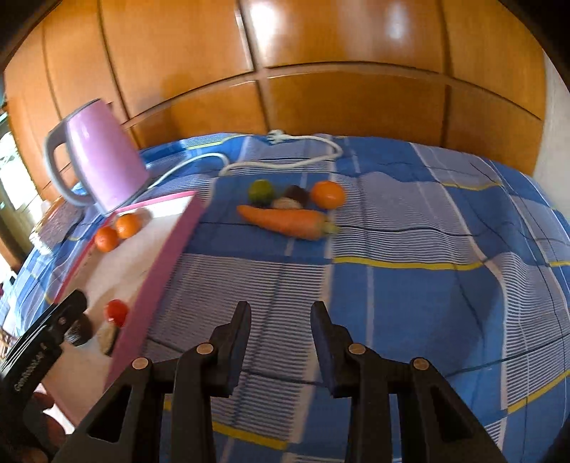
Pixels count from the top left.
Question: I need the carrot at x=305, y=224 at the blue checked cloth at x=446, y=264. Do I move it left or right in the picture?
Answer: right

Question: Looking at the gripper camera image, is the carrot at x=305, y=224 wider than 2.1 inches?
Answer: no

